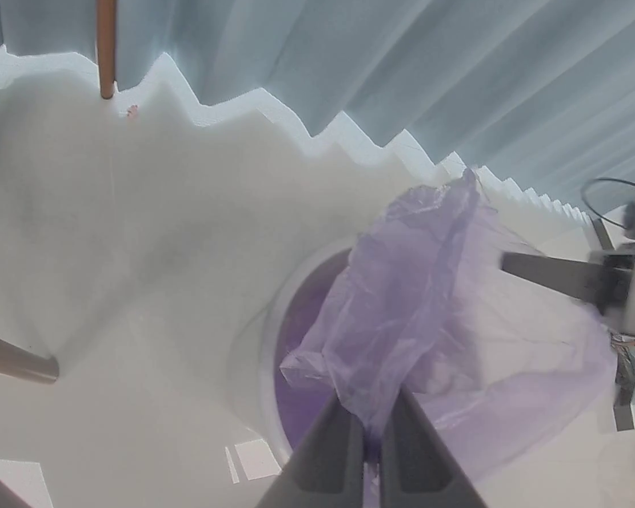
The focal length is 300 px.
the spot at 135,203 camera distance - 397 mm.
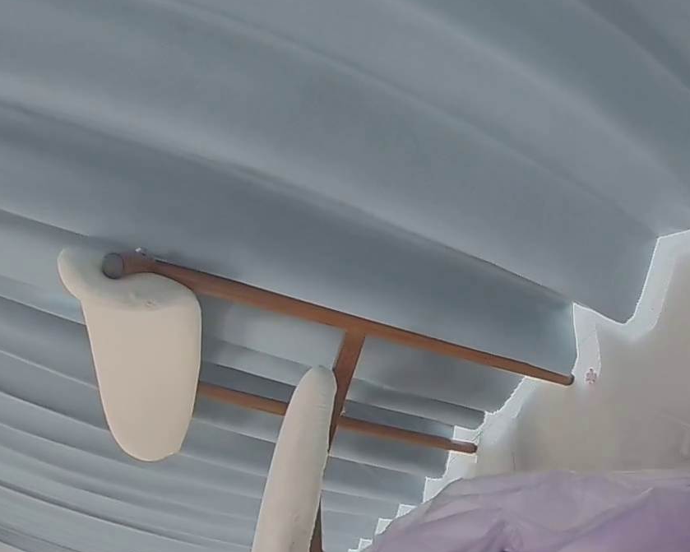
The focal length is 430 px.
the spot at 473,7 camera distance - 344 mm.
